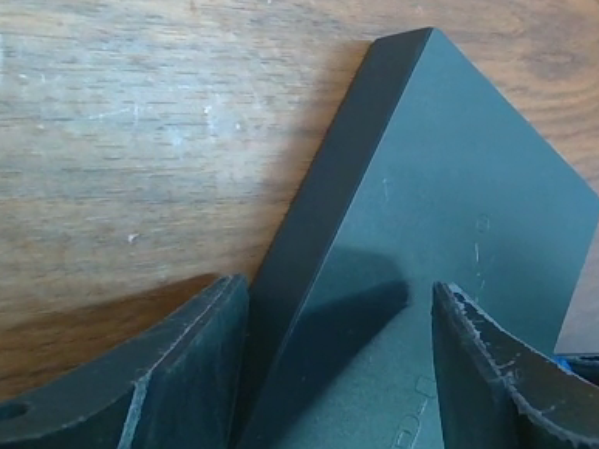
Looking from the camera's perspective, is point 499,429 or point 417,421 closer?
point 499,429

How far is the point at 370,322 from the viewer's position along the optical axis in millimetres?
149

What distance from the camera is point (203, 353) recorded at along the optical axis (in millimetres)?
111

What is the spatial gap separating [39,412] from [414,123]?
10.7 centimetres

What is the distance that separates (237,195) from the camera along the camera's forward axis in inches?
6.13

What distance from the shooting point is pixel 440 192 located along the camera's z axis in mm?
157

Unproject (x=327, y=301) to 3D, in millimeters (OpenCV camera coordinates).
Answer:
(7, 18, 142)

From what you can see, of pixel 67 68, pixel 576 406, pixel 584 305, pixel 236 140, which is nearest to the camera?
pixel 576 406

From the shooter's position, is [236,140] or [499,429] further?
[236,140]

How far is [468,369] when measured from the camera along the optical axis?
0.095 metres

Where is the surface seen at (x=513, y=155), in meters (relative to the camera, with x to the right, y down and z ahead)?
(0.063, -0.020, 0.171)

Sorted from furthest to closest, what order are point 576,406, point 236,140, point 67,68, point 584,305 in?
1. point 584,305
2. point 236,140
3. point 67,68
4. point 576,406

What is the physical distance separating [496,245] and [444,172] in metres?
0.030

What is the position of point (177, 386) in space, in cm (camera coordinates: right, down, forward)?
(-1.8, 2.5, 9.6)

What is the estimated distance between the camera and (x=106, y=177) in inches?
5.46

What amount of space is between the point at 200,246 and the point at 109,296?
0.023m

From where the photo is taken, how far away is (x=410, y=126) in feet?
0.495

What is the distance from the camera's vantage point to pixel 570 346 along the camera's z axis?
0.240 metres

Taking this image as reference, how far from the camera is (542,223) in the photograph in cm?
18.1

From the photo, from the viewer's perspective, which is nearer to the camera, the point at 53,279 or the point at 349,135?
the point at 53,279

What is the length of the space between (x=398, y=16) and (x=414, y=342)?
0.315 ft

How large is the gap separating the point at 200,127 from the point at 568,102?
153 mm
